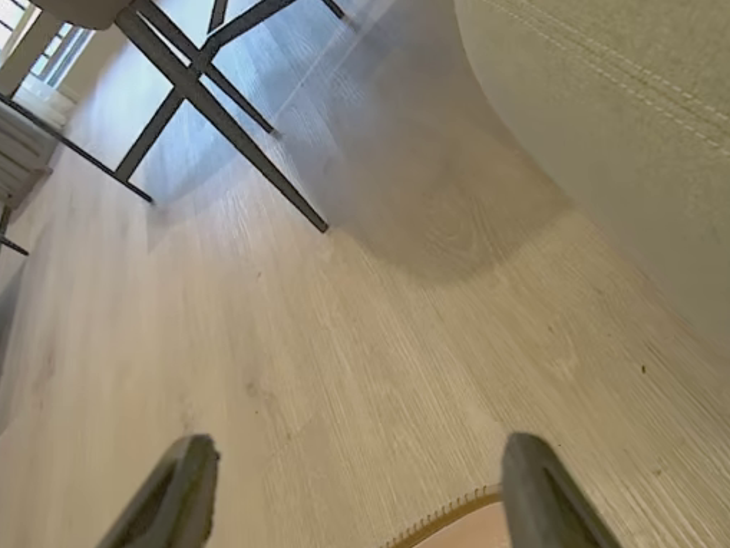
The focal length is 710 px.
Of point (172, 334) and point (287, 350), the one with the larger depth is point (172, 334).
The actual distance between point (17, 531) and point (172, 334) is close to 2 ft.
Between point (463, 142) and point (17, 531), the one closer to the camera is point (463, 142).
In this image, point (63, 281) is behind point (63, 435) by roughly 2 ft.
